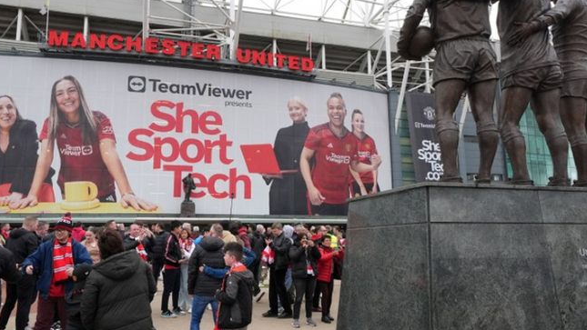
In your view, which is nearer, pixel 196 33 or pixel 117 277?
pixel 117 277

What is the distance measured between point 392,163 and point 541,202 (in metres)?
26.2

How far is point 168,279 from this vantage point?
406 inches

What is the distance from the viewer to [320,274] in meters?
10.4

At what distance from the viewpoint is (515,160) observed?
5.32m

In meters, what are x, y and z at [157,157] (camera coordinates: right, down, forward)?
(-7.41, -0.41, 25.35)

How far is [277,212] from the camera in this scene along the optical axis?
27.3 metres

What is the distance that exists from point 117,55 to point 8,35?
1147 cm

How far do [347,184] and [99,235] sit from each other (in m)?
24.8

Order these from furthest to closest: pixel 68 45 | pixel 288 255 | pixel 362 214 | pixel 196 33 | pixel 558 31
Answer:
1. pixel 196 33
2. pixel 68 45
3. pixel 288 255
4. pixel 558 31
5. pixel 362 214

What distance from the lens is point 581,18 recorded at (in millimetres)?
5996

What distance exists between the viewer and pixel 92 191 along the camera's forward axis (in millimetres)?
23839

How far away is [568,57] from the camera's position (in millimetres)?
6078

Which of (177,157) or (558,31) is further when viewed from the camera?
(177,157)

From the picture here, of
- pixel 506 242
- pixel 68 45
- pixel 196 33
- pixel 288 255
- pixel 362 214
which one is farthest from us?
pixel 196 33

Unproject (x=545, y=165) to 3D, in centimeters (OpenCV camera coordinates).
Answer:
(1759, -4, 3361)

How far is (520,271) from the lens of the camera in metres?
4.09

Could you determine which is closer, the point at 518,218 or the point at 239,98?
the point at 518,218

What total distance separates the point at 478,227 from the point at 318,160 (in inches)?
961

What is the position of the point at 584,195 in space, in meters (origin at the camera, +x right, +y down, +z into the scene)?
(2.77, 0.28, 4.61)

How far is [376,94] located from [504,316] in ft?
91.2

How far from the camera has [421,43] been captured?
210 inches

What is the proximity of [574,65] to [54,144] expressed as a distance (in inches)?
926
